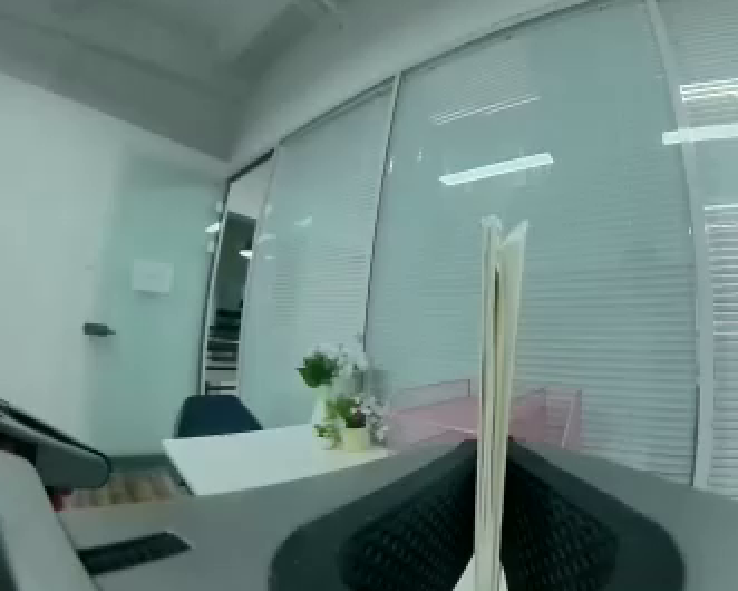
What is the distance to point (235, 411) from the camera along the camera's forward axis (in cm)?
184.5

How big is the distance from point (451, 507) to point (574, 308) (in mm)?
842

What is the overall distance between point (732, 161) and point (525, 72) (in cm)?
79.8

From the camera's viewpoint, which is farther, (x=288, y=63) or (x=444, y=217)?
(x=288, y=63)

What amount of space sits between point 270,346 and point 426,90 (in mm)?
1559

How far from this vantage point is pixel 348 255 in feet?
5.040

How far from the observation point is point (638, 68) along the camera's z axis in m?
0.661

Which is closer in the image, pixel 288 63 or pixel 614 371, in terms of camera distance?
pixel 614 371

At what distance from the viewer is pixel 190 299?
3.212m

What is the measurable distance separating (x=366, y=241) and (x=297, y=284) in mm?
564

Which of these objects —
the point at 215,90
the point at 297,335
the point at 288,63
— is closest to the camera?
the point at 297,335

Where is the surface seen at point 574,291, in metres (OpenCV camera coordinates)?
(0.530, -0.004, 0.768)

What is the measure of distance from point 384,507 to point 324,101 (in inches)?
94.30

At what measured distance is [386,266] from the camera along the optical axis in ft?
4.364

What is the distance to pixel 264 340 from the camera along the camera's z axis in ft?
6.728

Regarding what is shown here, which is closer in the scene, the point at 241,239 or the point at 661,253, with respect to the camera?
the point at 661,253

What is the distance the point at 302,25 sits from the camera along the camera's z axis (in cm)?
267.4

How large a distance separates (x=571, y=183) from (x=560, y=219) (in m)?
0.117

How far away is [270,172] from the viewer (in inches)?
97.06

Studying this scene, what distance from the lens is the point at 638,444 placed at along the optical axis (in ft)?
1.946

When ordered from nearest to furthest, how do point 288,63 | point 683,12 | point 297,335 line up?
point 683,12 < point 297,335 < point 288,63

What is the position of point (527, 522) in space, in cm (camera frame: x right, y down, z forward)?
(3.9, 6.6, 7.9)

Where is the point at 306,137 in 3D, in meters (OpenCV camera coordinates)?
(-0.461, -1.035, 2.198)
